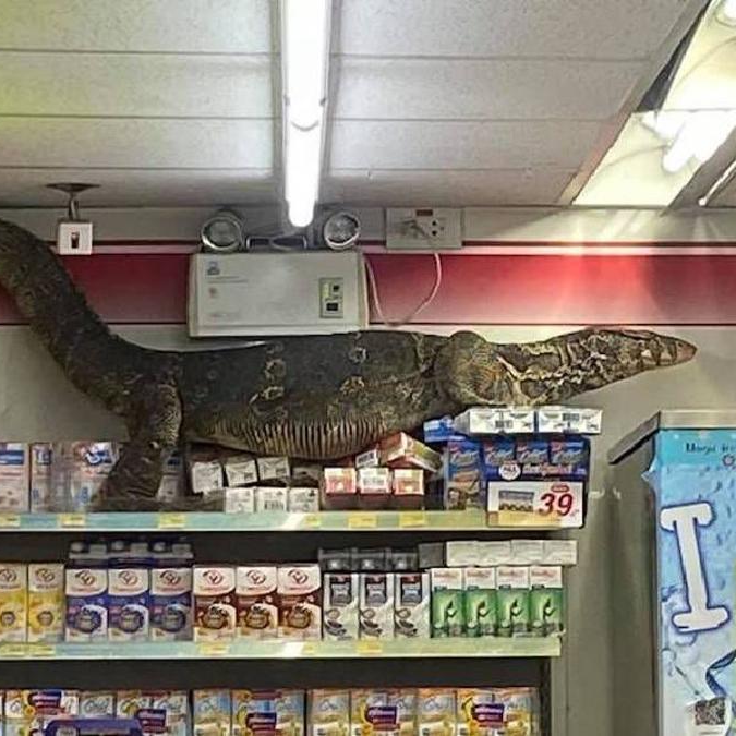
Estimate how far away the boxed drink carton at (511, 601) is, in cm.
594.9
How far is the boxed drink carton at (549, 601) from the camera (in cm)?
595.3
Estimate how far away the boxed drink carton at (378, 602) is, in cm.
593.4
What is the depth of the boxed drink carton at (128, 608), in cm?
589.1
